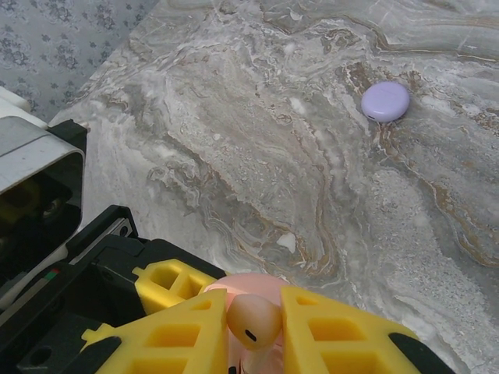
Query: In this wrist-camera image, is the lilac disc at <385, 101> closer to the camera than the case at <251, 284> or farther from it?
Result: farther
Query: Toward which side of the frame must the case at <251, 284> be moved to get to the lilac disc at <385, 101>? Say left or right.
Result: right
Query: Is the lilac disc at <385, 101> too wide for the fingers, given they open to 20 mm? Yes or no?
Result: yes
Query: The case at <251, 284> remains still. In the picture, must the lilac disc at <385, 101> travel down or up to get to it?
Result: down
